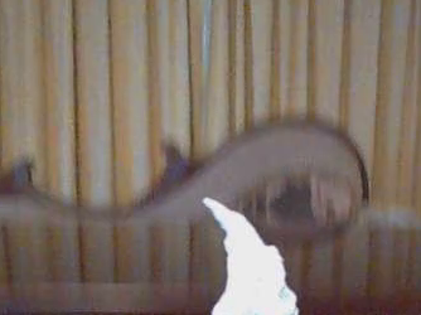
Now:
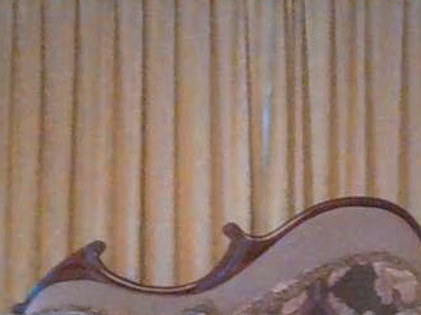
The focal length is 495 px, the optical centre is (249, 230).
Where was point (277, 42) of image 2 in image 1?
out of view
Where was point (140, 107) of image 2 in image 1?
[70, 19]
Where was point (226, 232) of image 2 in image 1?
[165, 152]
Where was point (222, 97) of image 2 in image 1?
[159, 11]
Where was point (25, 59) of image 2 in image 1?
out of view
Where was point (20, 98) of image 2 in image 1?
out of view
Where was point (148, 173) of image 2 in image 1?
[81, 92]
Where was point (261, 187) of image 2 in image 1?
[201, 108]
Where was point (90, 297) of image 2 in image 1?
[22, 219]
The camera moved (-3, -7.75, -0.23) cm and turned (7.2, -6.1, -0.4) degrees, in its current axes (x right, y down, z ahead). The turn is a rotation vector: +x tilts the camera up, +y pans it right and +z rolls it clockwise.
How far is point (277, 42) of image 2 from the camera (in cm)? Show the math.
In image 1: out of view, so can't triangulate
Depth ≈ 252.4 cm
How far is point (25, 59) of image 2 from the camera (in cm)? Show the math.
In image 1: out of view, so can't triangulate
Depth ≈ 254.7 cm
